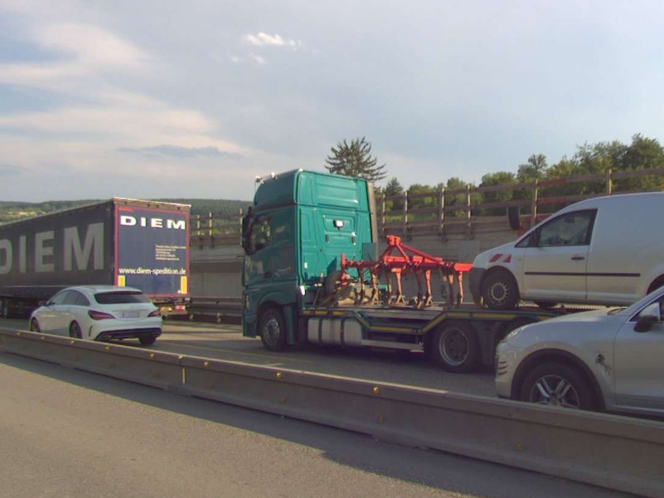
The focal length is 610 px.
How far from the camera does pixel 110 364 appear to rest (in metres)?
10.1

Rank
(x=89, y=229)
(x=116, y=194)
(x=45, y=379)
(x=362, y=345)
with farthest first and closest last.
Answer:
(x=89, y=229) → (x=116, y=194) → (x=362, y=345) → (x=45, y=379)

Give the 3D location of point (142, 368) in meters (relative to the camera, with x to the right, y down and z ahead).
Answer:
(-2.73, 1.70, 9.19)

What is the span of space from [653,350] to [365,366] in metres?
6.34

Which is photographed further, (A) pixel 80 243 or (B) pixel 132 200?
(A) pixel 80 243

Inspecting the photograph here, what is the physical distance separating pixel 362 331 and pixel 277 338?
2.54m

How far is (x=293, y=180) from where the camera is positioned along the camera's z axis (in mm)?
12800

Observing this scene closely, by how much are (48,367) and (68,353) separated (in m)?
0.50

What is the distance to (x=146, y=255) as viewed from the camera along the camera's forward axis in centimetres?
2032

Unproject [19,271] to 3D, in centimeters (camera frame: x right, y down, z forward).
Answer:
(-1272, 93, 2667)

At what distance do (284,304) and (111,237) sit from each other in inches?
363

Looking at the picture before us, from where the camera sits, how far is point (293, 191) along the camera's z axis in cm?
1271

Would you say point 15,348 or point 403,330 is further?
point 15,348

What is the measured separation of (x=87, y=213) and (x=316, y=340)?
12.4 m

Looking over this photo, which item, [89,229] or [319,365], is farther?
[89,229]

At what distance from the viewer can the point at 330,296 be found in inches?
479

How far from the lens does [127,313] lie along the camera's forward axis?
45.3 feet

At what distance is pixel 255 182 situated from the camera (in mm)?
13849

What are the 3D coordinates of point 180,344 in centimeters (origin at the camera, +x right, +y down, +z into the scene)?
(-372, 232, 1558)

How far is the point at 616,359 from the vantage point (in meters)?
4.96

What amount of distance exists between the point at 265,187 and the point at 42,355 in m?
5.39

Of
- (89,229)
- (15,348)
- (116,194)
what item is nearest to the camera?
(15,348)

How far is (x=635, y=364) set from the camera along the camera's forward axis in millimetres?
4686
